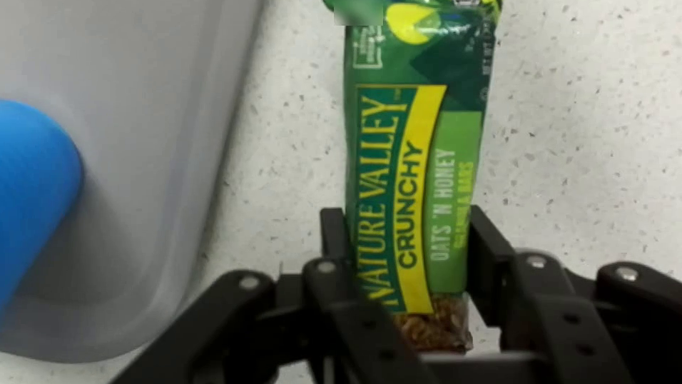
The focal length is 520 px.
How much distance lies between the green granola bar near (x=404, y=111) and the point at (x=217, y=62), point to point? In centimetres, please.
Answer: 9 centimeters
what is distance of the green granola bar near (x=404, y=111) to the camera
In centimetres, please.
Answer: 14 centimeters
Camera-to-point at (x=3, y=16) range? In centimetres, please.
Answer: 19 centimeters
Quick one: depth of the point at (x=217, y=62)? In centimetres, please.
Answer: 19 centimeters
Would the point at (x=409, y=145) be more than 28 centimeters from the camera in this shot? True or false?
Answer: false
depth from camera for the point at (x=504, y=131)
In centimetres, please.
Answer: 23 centimeters
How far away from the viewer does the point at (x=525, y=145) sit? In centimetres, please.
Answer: 23 centimeters
